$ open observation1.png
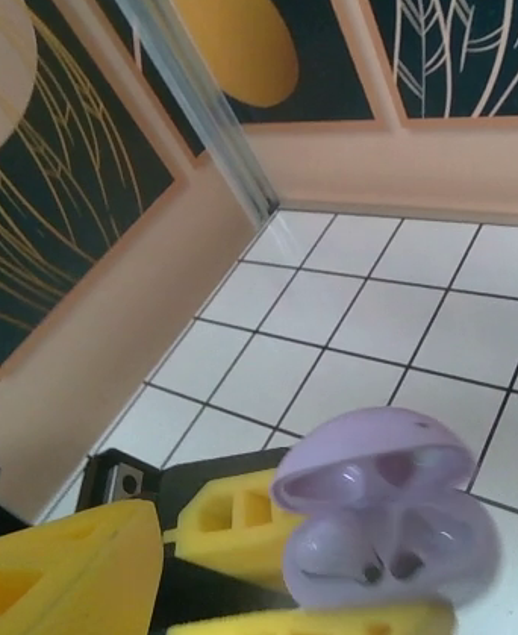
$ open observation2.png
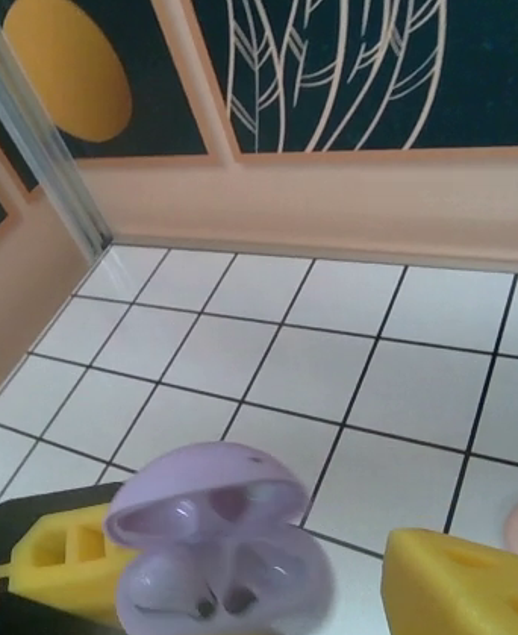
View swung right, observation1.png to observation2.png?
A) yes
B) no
A) yes
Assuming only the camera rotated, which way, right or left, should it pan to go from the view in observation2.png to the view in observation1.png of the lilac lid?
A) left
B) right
A) left
